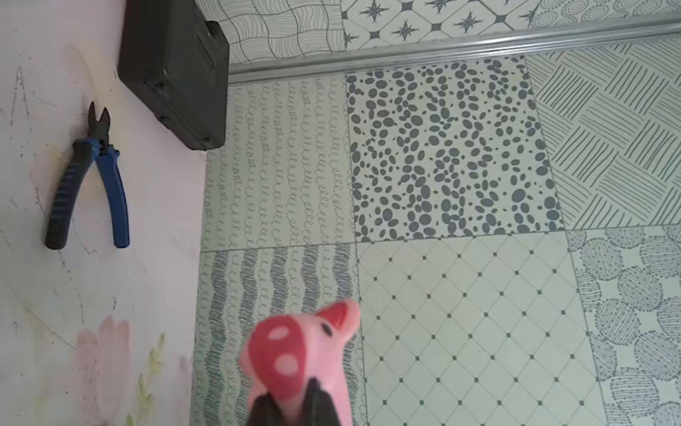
Prompt: What's the distance from my viewpoint to point (111,325)?
A) 499 millimeters
B) 134 millimeters
C) 259 millimeters
D) 69 millimeters
Response: A

Prompt: camera to point (21,52) distance pls
A) 635 millimeters
B) 363 millimeters
Response: B

Prompt: Next: point (644,84) or point (52,190), which is closer to the camera?
A) point (52,190)
B) point (644,84)
Response: A

